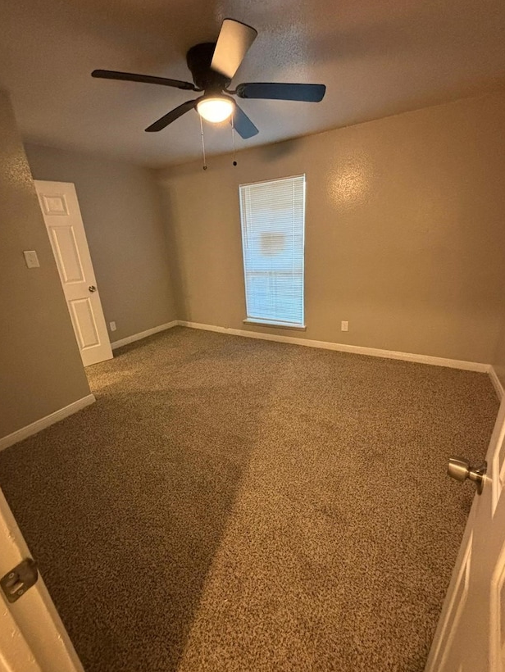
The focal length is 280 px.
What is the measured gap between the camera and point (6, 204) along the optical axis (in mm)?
1964

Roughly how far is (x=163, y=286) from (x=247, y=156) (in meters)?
2.23

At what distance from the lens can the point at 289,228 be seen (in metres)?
3.37

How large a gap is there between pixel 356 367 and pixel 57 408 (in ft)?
9.31

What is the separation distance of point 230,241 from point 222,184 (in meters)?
0.70

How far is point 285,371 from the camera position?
3008 mm

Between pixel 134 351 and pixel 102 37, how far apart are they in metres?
3.05

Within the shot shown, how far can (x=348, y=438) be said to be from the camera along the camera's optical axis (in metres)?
2.00

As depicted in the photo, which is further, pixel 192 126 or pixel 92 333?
pixel 92 333

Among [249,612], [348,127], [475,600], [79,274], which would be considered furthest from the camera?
[79,274]

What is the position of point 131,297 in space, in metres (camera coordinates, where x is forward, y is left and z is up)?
(4.05, 1.74, 0.56)

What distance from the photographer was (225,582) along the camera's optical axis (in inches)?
47.3

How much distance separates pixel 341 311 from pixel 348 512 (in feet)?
7.52

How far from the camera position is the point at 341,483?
164 centimetres

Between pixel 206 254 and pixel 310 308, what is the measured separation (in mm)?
1739

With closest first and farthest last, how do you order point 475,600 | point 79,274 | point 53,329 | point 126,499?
1. point 475,600
2. point 126,499
3. point 53,329
4. point 79,274

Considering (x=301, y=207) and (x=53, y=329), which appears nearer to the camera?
(x=53, y=329)

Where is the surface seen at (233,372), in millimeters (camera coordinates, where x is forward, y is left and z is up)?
(3058, 209, -392)

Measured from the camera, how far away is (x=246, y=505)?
1545mm

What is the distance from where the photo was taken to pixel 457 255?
8.56 ft

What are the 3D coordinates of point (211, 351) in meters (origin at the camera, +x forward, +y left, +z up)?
(3.67, 0.54, -0.19)

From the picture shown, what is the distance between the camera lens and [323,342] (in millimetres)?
3564

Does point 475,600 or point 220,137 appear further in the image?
point 220,137
